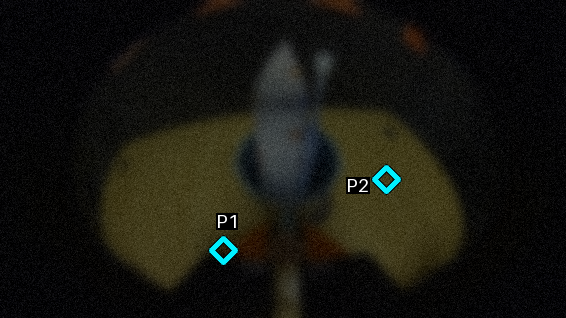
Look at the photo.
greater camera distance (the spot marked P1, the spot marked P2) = the spot marked P2
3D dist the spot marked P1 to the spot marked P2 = 29.6 cm
